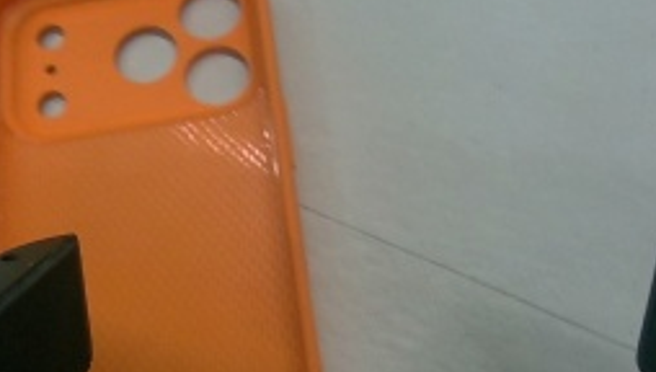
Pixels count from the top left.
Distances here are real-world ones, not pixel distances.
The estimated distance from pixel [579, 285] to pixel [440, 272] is 31 millimetres.
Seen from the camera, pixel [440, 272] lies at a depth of 130 millimetres.
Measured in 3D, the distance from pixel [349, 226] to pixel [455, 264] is 26 millimetres.
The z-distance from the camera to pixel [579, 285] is 128 millimetres.
